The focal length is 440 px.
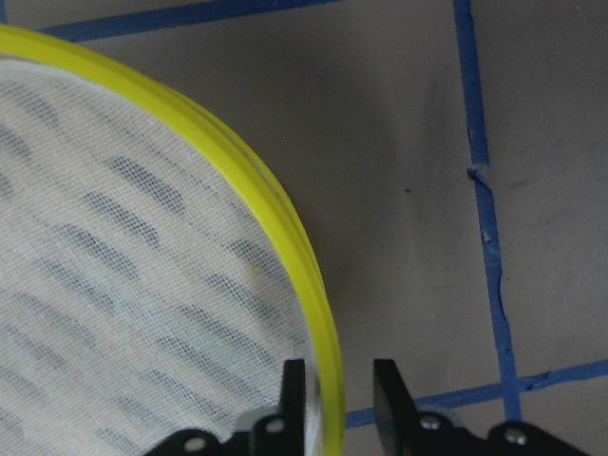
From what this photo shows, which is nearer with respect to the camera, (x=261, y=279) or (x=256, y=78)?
(x=261, y=279)

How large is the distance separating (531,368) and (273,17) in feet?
0.816

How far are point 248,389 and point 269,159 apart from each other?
0.125 meters

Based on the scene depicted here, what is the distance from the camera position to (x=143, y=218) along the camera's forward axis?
0.499 feet

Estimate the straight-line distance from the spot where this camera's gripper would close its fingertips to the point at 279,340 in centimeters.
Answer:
2.7

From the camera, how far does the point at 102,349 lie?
158mm

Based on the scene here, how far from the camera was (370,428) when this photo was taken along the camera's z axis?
262 mm

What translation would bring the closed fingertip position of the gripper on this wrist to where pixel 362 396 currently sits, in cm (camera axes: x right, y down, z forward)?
(2.1, 4.1, 9.9)

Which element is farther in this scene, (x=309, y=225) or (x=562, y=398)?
(x=562, y=398)

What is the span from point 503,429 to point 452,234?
0.155m

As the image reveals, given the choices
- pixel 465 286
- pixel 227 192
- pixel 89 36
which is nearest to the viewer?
pixel 227 192

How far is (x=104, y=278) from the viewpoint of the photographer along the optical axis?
0.506ft

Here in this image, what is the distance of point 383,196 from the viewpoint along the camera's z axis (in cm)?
24.6

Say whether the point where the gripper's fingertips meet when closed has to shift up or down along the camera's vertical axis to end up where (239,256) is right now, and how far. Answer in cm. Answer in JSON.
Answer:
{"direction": "up", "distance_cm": 4.8}

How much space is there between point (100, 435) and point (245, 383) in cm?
5.7

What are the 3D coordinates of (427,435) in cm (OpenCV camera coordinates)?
(2.9, 5.1, 10.8)

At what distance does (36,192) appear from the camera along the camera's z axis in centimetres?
14.9

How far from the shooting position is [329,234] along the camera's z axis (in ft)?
0.811

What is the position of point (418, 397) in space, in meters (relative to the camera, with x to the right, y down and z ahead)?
(0.067, 0.100, 0.262)

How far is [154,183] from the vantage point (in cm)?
15.0

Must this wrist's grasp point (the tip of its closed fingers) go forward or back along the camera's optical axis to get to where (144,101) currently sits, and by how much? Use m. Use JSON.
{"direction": "back", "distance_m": 0.048}

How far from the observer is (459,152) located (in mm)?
246

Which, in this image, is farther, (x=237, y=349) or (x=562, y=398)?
(x=562, y=398)

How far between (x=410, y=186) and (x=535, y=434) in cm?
16.0

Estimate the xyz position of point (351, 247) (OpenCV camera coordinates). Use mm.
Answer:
(26, 11, 249)

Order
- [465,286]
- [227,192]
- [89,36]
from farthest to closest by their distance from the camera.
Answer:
1. [465,286]
2. [89,36]
3. [227,192]

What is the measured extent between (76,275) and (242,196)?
77 millimetres
